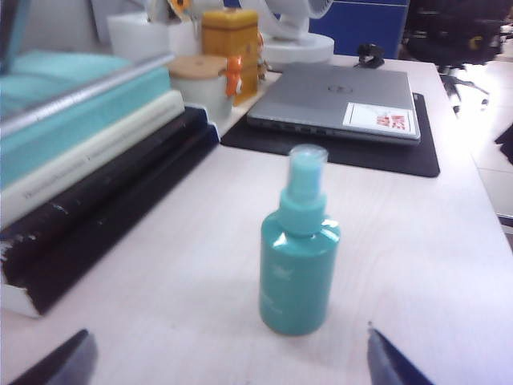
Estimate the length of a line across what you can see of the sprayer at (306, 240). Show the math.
Actual size ≈ 4.4 cm
Edges: (261, 239), (339, 241)
Size in the image = √((339 − 261)² + (241 − 239)²) = 78 px
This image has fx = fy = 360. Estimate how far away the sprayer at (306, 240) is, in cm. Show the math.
Distance from the camera = focal length × actual size ÷ size in the image = 360 × 4.4 ÷ 78 = 20.3 cm
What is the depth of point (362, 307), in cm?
25.6
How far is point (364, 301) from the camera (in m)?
0.261
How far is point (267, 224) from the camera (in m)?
0.213
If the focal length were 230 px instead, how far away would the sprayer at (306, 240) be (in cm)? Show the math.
Distance from the camera = focal length × actual size ÷ size in the image = 230 × 4.4 ÷ 78 = 13.0 cm
